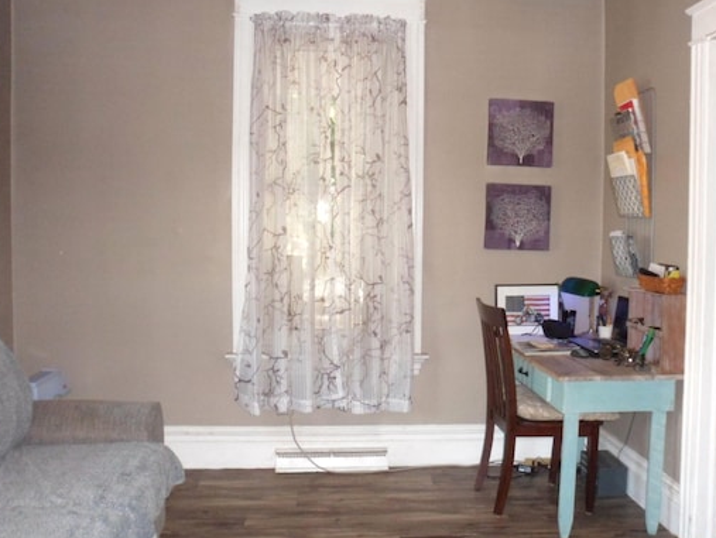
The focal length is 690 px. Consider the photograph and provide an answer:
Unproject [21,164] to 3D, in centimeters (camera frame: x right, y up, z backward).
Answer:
(-173, 54, -361)

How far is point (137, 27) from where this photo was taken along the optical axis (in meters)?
3.60

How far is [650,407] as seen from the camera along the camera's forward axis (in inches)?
112

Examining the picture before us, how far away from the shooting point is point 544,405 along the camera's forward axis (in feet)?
10.1

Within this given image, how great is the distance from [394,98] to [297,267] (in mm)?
1008

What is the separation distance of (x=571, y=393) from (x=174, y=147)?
2.32 meters

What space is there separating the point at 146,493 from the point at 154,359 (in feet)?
4.78

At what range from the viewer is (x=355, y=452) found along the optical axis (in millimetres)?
3677

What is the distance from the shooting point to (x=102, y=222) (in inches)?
143

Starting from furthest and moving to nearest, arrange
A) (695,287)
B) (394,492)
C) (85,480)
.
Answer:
(394,492), (695,287), (85,480)

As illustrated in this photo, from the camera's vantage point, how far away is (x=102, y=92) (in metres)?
3.60

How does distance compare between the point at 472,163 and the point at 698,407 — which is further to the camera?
the point at 472,163

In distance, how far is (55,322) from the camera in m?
3.68

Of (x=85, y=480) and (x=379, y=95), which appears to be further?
(x=379, y=95)

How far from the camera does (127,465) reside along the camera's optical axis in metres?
2.45

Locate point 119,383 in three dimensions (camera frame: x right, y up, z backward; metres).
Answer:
(-1.26, -0.61, -3.71)

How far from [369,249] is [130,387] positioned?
1470 mm

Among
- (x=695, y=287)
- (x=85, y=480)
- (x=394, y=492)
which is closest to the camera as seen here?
(x=85, y=480)

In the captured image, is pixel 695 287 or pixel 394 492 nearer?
pixel 695 287

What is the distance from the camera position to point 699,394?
9.16 feet

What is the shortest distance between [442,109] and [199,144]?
130 cm

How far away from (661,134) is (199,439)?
2.77 meters

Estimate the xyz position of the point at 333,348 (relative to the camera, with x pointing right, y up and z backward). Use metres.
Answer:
(-0.12, -0.41, -3.57)
